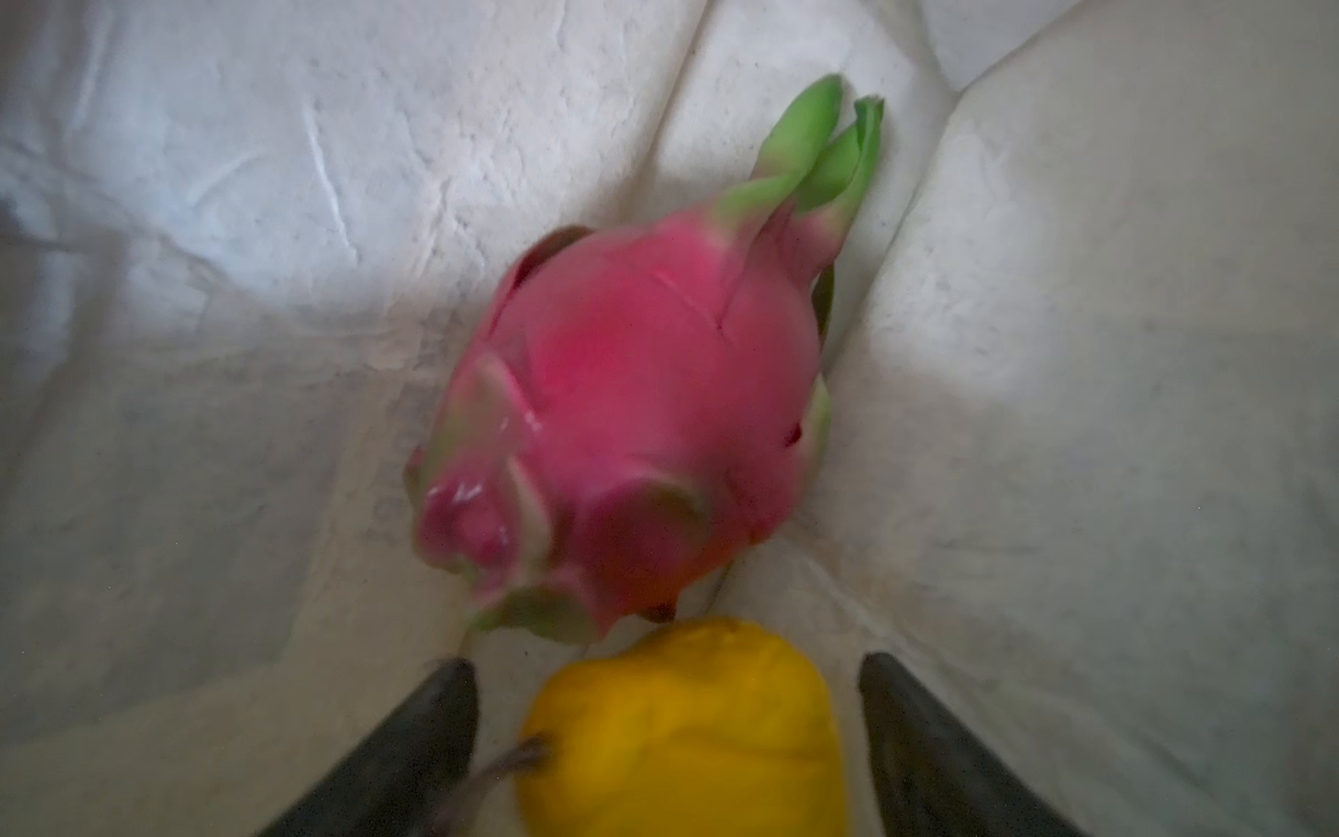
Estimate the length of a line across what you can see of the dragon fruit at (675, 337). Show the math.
Physical size ≈ 15.7 cm
Edge pixels: (528, 629), (800, 92)
Apparent size = √((800 - 528)² + (629 - 92)²) = 602 px
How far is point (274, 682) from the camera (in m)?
0.126
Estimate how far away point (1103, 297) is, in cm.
10.6
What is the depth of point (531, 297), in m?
0.097
